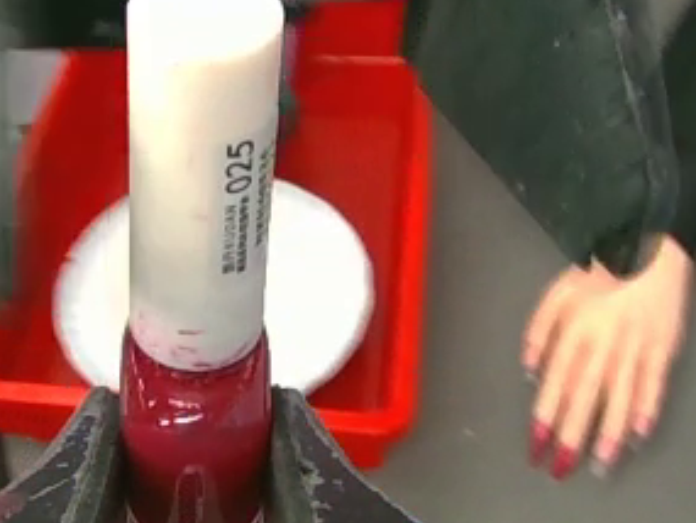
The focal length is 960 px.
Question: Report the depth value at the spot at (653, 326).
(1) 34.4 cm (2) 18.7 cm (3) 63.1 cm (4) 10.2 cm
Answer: 3

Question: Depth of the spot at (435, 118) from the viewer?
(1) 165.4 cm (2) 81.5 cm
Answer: 2

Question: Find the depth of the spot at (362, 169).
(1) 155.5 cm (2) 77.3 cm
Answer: 2

